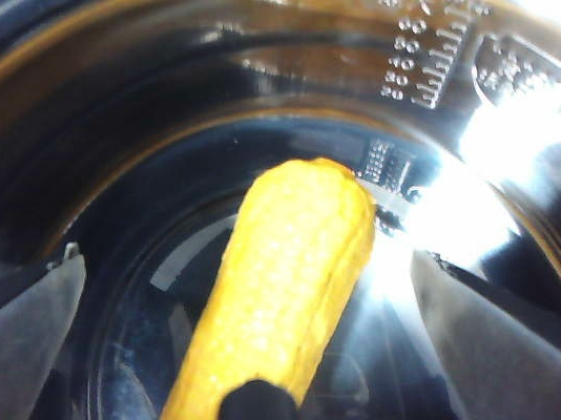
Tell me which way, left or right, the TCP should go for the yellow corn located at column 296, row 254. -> Looks like right.
